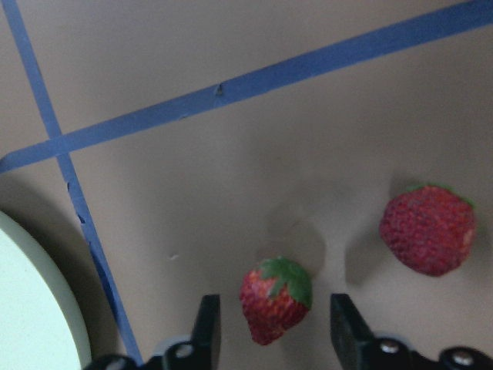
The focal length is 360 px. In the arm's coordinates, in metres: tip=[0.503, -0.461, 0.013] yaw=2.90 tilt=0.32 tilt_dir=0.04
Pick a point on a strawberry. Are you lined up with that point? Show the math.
Strawberry: pixel (276, 288)
Where the gripper would land: (274, 315)
Offset right in the image ≈ 0.002 m
Offset up in the image ≈ 0.016 m
Image right, in the arm's axes = (cos(yaw), sin(yaw)) = (cos(2.90), sin(2.90)) = (-0.971, 0.239)
Image up, in the arm's axes = (-sin(yaw), cos(yaw)) = (-0.239, -0.971)
Move = offset right * image right + offset up * image up = 0.002 * (-0.971, 0.239) + 0.016 * (-0.239, -0.971) = (-0.006, -0.015) m
New position = tip + move = (0.503, -0.461) + (-0.006, -0.015) = (0.497, -0.476) m
Distance to move = sqrt((-0.006)^2 + (-0.015)^2) = 0.016 m
Lined up (within 0.02 m)? 0.016 < 0.02, so yes
